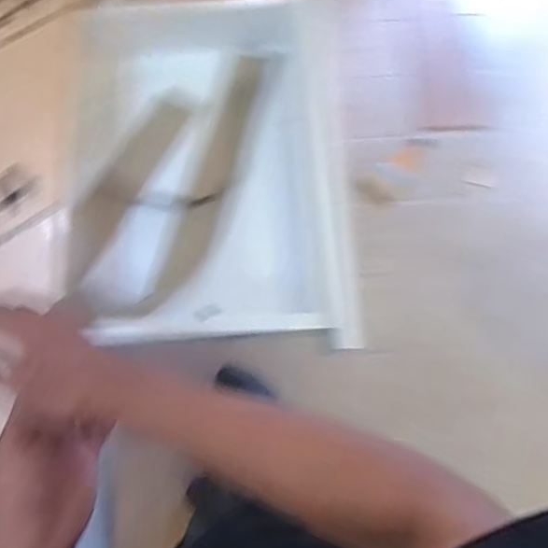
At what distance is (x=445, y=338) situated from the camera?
1492 millimetres

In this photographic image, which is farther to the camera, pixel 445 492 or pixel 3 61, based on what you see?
pixel 3 61

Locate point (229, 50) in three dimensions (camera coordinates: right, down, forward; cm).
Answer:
(-7.9, -38.9, 90.0)

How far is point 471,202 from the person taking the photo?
1622 mm

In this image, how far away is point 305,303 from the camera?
2.395 feet

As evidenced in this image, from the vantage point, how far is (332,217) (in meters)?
0.72

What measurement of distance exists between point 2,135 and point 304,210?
1.389 feet

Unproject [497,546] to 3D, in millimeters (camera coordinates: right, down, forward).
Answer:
(102, 123, 281)

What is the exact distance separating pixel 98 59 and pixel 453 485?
697 millimetres

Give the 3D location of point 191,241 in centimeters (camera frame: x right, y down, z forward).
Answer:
(-12.8, -5.4, 83.6)

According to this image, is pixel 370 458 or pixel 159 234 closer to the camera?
pixel 370 458

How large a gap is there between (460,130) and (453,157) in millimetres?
87

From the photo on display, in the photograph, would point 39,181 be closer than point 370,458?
No

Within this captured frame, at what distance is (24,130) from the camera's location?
27.33 inches

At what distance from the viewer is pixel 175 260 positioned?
2.715 ft

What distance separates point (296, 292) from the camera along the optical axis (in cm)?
74.6

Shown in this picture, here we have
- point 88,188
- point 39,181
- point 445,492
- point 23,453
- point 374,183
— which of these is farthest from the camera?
point 374,183

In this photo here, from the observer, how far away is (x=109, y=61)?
786 mm

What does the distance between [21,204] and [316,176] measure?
39.0 centimetres

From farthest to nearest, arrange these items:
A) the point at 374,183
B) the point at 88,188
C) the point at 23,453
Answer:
the point at 374,183 → the point at 88,188 → the point at 23,453

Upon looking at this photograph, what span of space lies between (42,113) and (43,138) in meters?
0.04

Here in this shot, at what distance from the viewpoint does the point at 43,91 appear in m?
0.70

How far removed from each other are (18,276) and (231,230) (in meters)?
0.31
